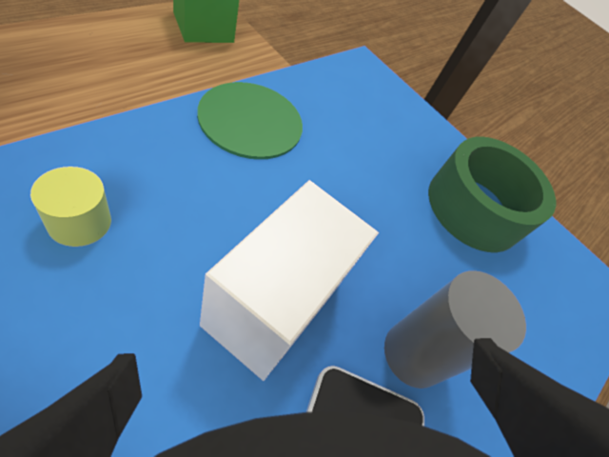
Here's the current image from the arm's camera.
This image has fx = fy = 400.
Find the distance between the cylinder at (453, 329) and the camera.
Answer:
21.4 centimetres.
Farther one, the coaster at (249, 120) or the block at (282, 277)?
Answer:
The coaster.
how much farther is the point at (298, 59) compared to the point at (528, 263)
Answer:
169.2 centimetres.
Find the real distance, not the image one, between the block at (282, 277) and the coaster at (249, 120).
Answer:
21.1 centimetres.
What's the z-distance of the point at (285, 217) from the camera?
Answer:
23.0 centimetres.
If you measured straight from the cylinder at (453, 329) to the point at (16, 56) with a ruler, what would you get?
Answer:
41.3 centimetres.
